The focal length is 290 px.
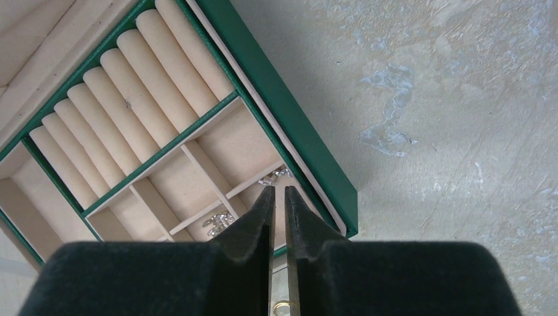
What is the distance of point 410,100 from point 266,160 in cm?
10.0

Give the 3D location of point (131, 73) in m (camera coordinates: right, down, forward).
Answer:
(-0.084, -0.048, 0.166)

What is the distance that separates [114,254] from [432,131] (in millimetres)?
195

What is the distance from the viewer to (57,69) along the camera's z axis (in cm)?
17.1

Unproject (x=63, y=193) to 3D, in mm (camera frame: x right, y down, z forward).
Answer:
(-145, 24, 195)

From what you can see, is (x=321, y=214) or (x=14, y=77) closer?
(x=321, y=214)

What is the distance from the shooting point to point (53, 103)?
18.0 centimetres

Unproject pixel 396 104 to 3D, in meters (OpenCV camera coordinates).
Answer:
(0.076, -0.035, 0.187)

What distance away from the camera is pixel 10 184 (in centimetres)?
22.5

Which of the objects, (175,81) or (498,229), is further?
(498,229)

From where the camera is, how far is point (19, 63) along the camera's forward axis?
0.560 ft

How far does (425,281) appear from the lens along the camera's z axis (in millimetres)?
31

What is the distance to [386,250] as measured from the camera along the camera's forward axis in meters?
0.033

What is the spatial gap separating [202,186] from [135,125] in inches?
2.14

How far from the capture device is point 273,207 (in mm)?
110

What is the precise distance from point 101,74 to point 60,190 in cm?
8.6

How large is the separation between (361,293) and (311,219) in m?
0.068

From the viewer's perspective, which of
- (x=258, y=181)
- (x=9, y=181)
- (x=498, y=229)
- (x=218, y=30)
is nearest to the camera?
(x=218, y=30)

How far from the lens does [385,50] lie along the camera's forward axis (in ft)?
0.591

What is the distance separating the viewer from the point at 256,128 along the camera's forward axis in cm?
17.0

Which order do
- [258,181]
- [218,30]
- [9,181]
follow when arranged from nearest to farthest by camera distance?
[218,30] → [258,181] → [9,181]

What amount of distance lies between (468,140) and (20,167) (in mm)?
321

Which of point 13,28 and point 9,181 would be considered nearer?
point 13,28
